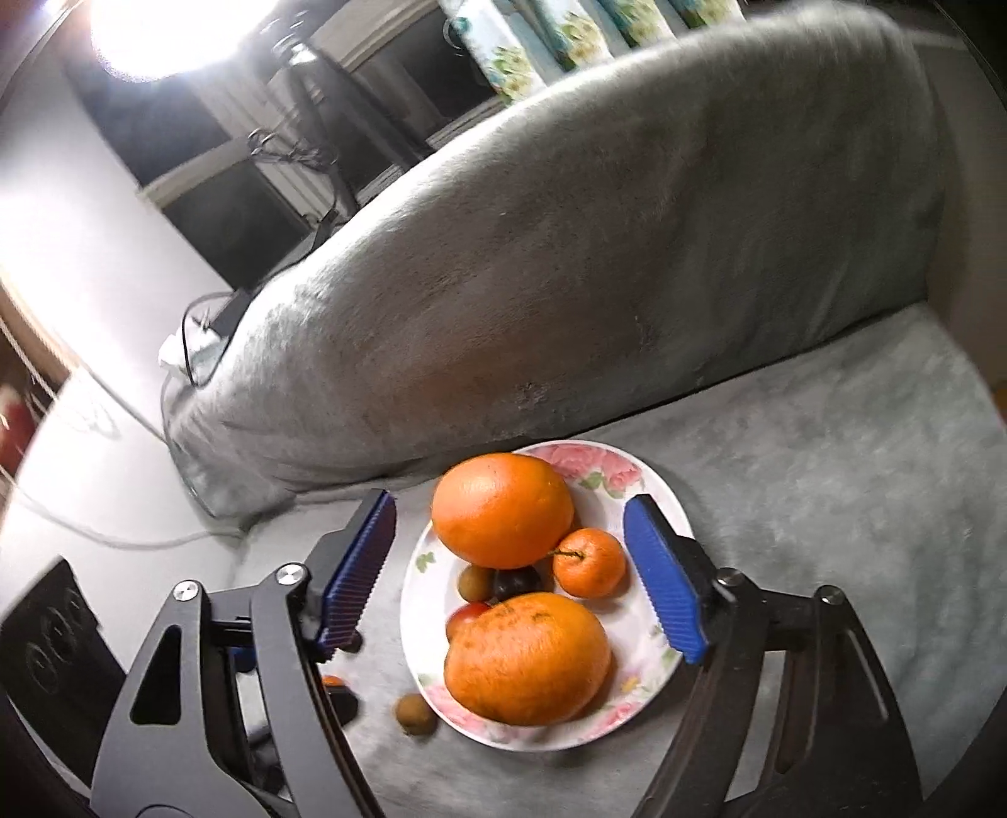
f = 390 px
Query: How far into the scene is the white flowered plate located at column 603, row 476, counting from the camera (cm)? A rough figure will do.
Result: 21 cm
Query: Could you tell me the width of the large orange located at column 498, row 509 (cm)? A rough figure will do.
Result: 8 cm
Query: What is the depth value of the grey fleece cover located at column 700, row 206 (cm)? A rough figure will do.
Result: 15 cm
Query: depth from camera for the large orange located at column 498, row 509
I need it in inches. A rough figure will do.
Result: 7 in
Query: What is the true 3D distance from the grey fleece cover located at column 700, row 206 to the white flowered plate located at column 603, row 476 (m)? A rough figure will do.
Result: 0.15 m
